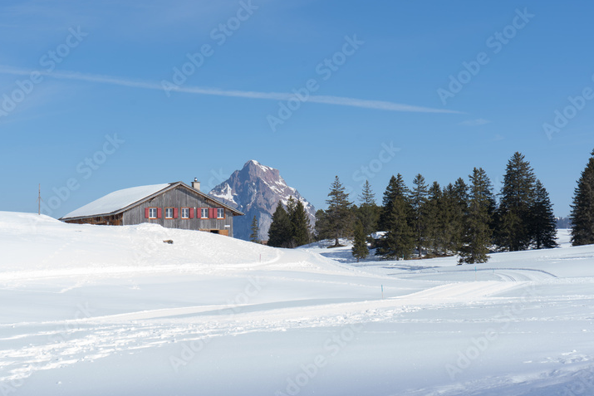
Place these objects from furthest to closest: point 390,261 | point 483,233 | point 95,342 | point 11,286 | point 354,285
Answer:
point 390,261, point 483,233, point 354,285, point 11,286, point 95,342

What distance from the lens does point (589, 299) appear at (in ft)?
63.3

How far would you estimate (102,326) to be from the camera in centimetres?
1396

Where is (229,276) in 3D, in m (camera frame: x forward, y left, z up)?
(28.48, 3.67, -4.25)

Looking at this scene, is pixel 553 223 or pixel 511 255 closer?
pixel 511 255

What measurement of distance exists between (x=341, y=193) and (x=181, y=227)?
3210 cm

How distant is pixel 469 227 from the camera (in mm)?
47903

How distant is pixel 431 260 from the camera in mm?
52015

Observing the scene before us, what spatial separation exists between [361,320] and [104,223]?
4395 cm

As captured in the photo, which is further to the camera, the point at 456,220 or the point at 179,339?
the point at 456,220

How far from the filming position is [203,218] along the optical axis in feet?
179

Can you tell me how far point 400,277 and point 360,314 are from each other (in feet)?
60.2

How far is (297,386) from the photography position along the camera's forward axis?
8083mm

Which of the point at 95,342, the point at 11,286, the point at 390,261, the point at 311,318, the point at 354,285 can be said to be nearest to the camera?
the point at 95,342

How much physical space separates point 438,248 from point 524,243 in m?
10.7

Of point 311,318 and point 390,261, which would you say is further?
point 390,261

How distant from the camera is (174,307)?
1850 cm

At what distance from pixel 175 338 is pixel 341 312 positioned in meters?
6.88

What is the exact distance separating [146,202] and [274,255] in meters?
15.5

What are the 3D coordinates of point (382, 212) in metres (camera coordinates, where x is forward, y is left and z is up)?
(66.90, -10.56, -1.80)

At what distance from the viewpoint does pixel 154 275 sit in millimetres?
27057

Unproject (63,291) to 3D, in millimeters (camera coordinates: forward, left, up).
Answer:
(20329, 9281, -3733)

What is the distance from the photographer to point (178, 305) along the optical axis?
1897 cm
